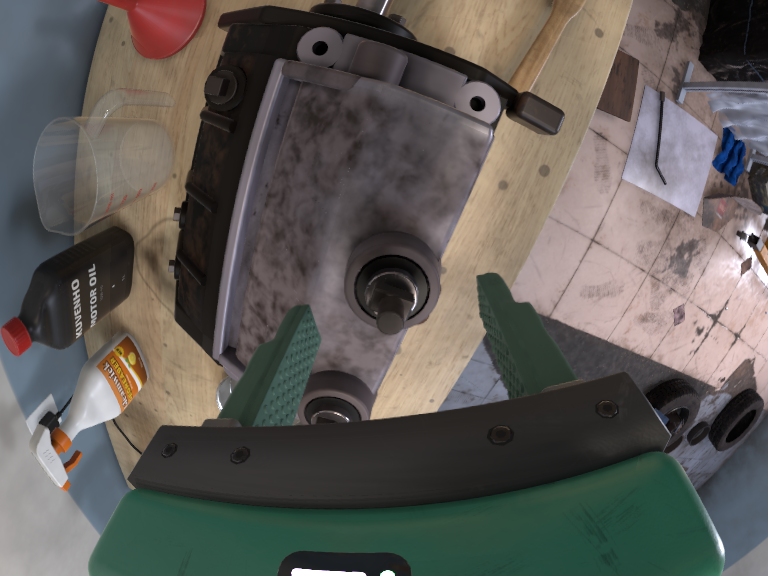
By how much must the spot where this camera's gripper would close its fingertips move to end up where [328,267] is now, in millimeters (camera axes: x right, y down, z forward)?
(-34, -20, 29)

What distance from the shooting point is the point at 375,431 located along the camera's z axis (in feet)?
0.203

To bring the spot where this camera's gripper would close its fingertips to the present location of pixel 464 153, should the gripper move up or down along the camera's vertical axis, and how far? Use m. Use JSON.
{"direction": "up", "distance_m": 0.073}

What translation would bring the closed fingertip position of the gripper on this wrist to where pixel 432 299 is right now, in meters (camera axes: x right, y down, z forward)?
(0.019, -0.004, 0.016)

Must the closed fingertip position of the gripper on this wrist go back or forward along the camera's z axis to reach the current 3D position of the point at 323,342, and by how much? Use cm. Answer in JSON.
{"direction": "forward", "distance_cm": 5.0}

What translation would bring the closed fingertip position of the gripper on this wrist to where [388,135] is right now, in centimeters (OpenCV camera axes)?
(-0.3, -8.0, -0.1)

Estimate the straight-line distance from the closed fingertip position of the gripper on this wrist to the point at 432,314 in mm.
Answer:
286

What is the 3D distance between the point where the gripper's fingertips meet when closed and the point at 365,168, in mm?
68

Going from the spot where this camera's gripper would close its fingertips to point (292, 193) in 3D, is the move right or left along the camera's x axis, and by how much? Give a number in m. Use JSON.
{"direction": "left", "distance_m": 0.056}

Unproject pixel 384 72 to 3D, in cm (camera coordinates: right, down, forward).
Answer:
(0.0, -10.8, 15.2)

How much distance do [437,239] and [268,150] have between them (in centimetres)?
11.7

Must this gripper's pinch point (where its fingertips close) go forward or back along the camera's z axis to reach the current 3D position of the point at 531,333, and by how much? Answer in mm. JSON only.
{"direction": "back", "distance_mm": 54}

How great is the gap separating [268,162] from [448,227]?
11.8cm

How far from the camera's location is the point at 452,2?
27.4cm

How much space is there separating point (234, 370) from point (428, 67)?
9.66 inches

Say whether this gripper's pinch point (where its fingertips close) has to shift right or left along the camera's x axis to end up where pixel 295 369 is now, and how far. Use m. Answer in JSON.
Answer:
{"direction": "left", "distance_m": 0.038}

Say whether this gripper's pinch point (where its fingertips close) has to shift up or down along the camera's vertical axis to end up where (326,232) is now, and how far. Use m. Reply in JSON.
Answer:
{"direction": "up", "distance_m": 0.038}

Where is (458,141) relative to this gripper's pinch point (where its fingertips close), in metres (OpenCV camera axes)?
(0.030, -0.078, -0.001)

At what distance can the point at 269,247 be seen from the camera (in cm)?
20.5

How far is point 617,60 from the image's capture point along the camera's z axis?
0.865 metres
